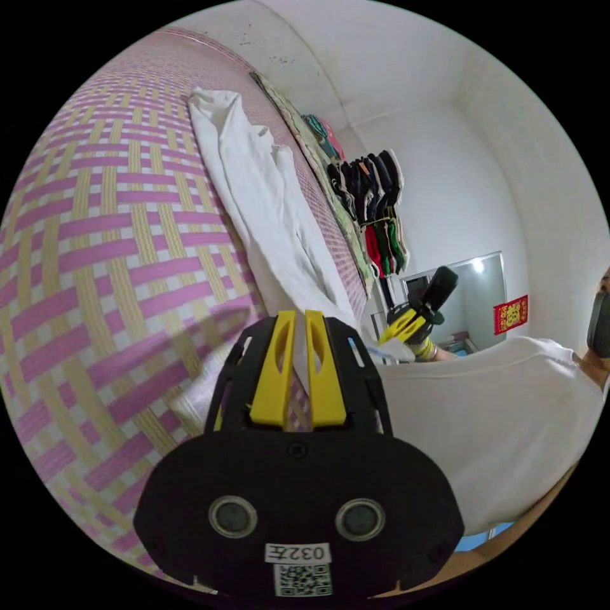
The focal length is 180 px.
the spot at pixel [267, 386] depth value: 7.2 centimeters
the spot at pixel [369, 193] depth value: 81.6 centimeters
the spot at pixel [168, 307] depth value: 11.0 centimeters
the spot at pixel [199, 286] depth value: 13.7 centimeters
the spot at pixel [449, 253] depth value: 154.1 centimeters
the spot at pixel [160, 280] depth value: 10.7 centimeters
